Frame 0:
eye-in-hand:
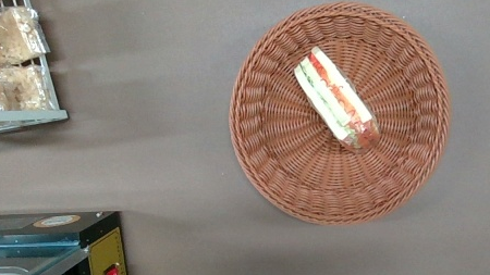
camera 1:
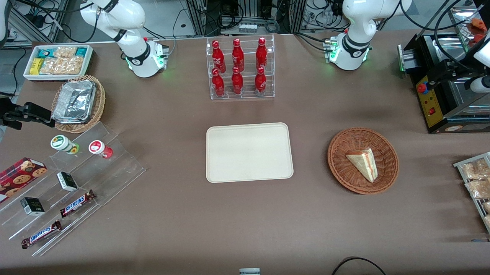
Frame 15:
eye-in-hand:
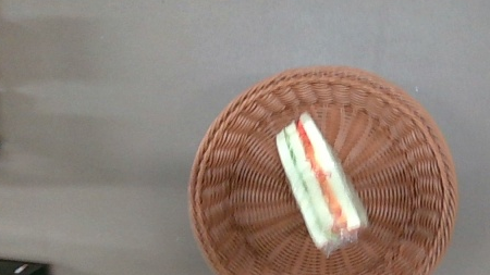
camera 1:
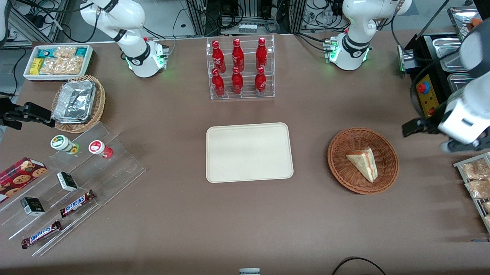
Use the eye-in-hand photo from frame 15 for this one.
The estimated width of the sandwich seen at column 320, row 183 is 0.055 metres.
